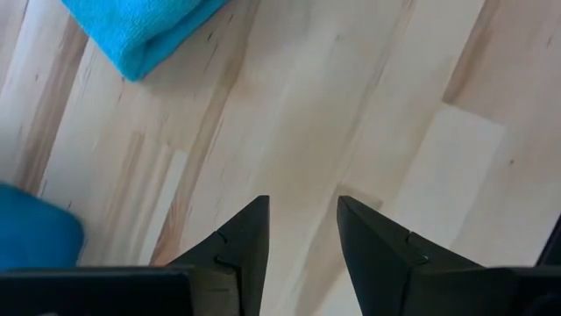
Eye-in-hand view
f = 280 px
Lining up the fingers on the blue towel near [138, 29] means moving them 3.4 inches left and 2.7 inches up.
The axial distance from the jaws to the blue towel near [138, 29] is 2.7 inches.
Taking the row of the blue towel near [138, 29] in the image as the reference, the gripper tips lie below it.
